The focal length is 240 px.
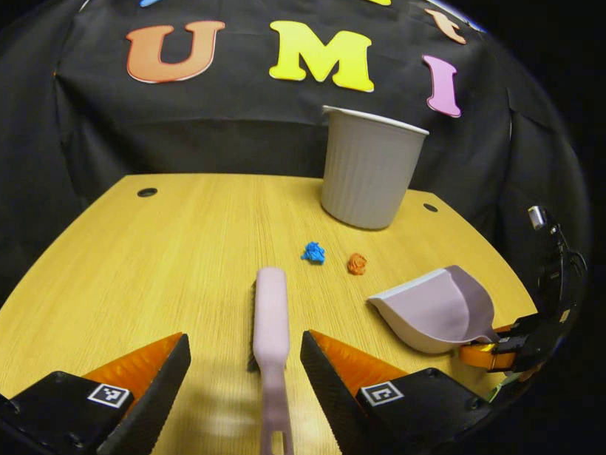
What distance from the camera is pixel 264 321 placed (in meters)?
0.182

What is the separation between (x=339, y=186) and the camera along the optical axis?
1.330 feet

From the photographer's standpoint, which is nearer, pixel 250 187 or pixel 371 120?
pixel 371 120

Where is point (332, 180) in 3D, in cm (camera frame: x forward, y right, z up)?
(41.4, 5.6, 9.5)

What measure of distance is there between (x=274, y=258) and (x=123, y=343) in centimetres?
23.1

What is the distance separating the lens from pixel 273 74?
0.468 metres

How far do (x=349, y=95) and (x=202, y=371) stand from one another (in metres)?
0.720

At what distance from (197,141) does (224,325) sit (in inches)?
19.51

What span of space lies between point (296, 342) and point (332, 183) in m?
0.307

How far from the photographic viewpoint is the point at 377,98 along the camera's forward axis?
563 millimetres

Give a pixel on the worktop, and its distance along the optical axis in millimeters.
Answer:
(147, 265), 258 millimeters

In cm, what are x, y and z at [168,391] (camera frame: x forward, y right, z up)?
(7.4, -6.0, -9.3)

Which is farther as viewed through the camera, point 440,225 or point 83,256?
point 440,225

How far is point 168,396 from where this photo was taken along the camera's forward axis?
0.071 metres

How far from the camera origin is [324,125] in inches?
22.39

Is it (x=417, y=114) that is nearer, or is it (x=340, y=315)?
(x=340, y=315)

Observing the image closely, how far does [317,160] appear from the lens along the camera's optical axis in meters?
0.617

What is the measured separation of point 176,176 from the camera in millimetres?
526
